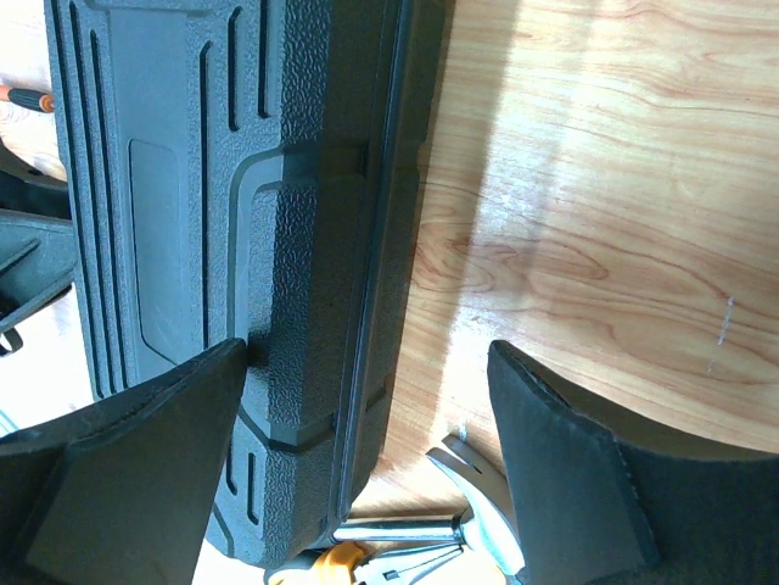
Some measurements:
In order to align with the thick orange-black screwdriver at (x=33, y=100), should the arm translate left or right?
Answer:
I'm going with left.
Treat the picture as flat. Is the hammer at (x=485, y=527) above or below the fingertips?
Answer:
The hammer at (x=485, y=527) appears below the fingertips in the picture.
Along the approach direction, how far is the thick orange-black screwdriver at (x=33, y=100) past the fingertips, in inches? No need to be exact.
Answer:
That'd be 9in.
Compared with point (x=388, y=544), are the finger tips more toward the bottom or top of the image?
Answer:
The finger tips are nearer the top of the image than point (x=388, y=544).
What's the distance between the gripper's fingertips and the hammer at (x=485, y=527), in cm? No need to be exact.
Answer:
My estimate: 9cm.
